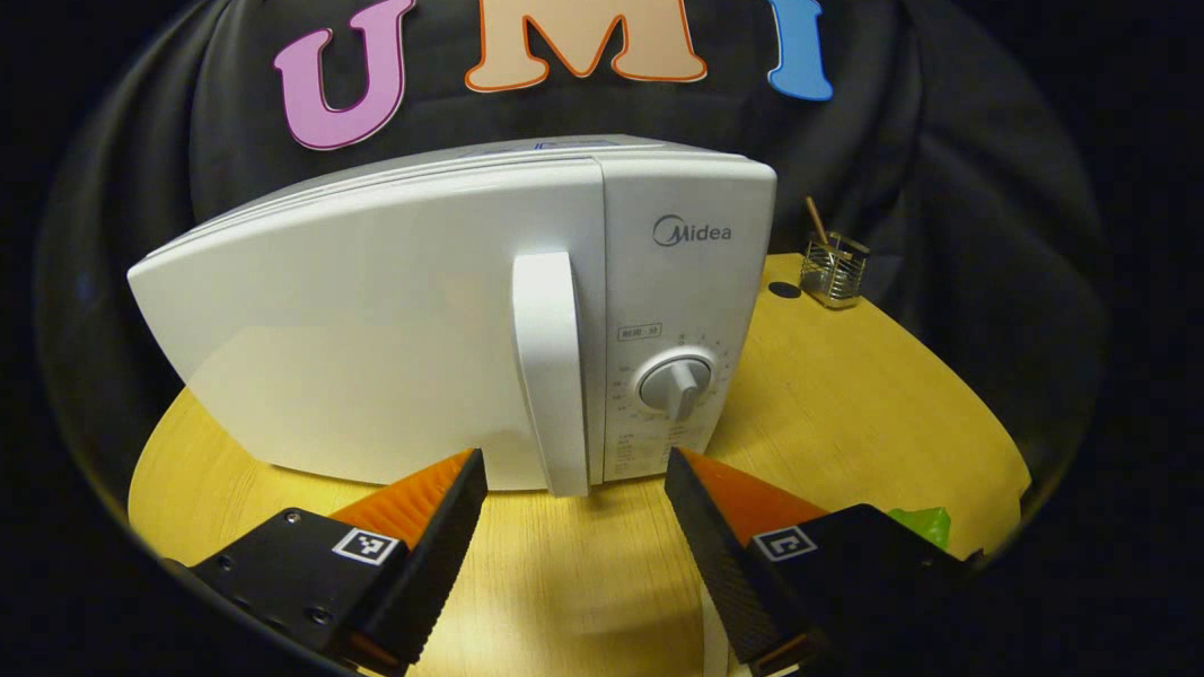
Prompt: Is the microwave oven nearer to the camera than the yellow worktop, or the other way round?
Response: microwave oven

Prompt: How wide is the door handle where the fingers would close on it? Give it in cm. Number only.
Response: 2.0

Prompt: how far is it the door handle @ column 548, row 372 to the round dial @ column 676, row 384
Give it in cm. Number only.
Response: 6.8

